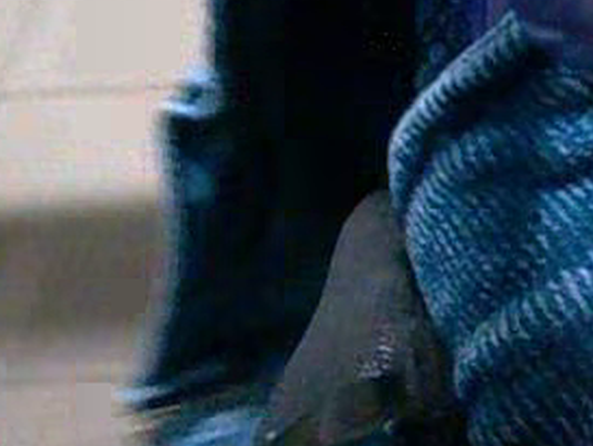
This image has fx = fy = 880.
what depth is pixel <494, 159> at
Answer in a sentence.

Pixel <494, 159> sits 0.059 metres from the camera.

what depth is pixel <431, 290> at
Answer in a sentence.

Pixel <431, 290> sits 0.064 metres from the camera.

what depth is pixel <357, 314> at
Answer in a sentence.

Pixel <357, 314> sits 0.068 metres from the camera.

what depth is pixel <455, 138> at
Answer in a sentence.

Pixel <455, 138> sits 0.061 metres from the camera.

